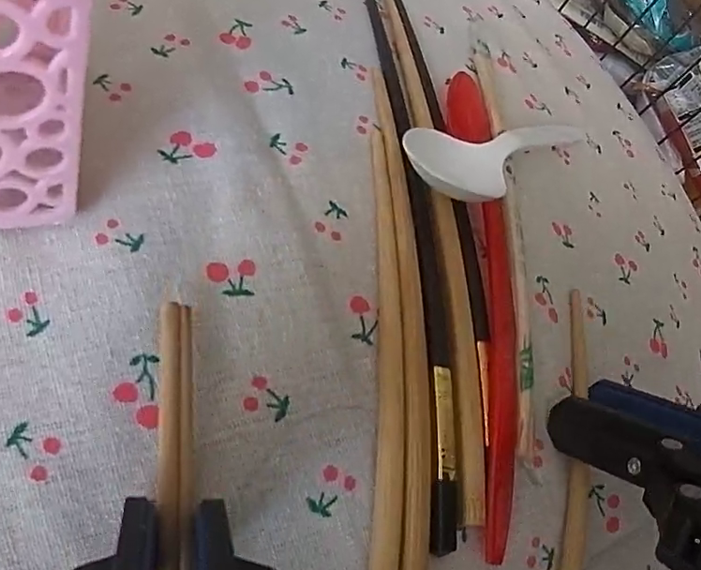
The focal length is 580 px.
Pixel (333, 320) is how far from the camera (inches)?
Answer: Around 6.4 inches.
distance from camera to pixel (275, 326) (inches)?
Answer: About 6.1 inches from the camera.
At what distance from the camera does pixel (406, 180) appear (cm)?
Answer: I'd estimate 19.8 centimetres.
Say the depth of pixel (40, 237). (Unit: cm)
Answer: The camera is 13.5 centimetres from pixel (40, 237).
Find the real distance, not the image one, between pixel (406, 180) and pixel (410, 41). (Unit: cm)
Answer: It's about 8.8 centimetres.
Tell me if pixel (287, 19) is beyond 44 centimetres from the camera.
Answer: No
